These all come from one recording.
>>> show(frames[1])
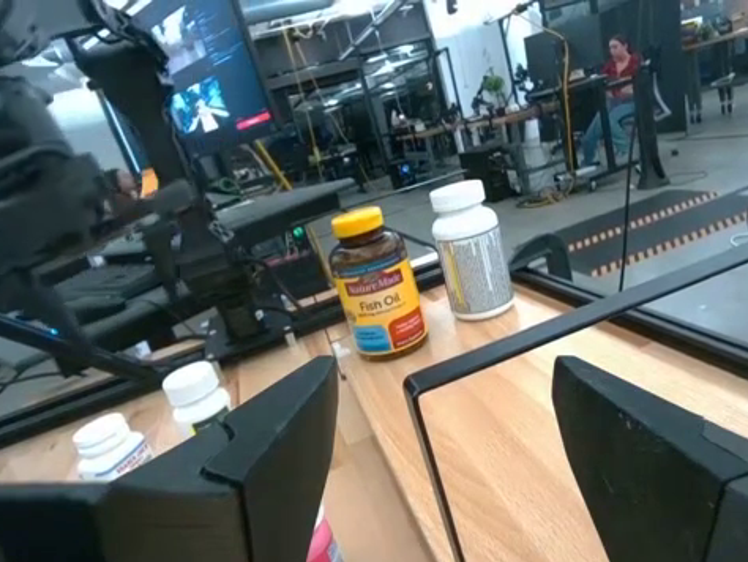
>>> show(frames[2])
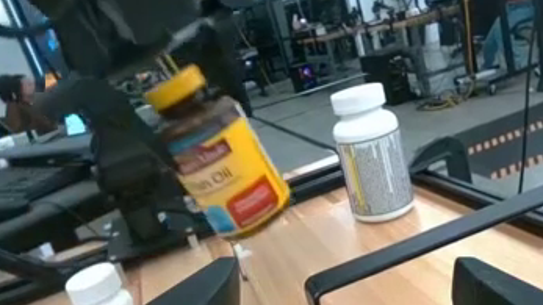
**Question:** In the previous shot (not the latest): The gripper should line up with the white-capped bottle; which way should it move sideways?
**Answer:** left

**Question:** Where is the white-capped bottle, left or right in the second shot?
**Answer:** right

